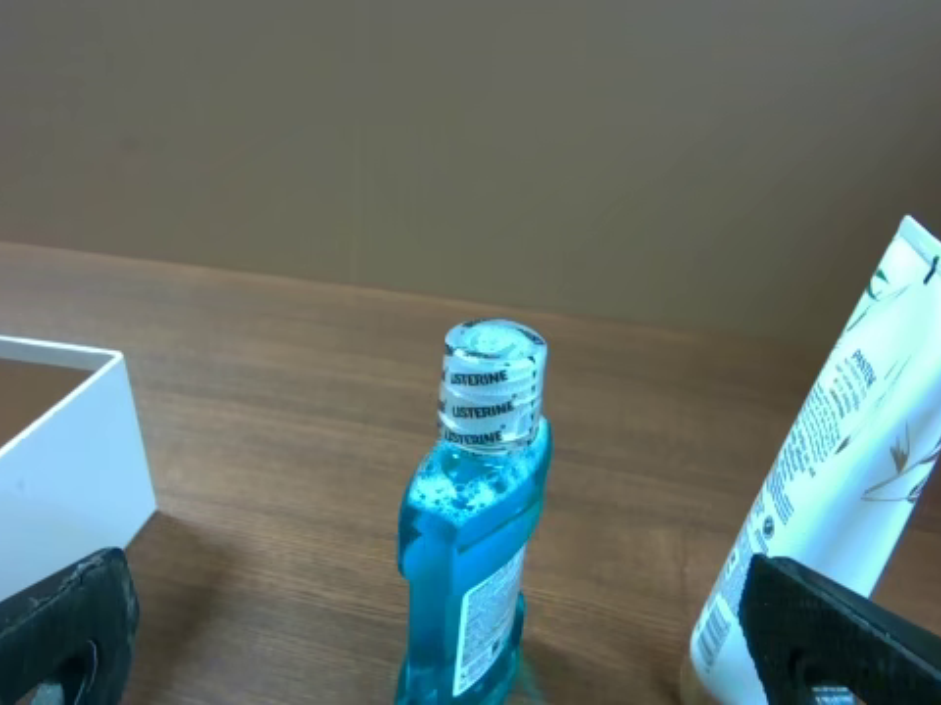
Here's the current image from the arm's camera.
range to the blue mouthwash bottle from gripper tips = 95 mm
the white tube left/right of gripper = right
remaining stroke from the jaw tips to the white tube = 83 mm
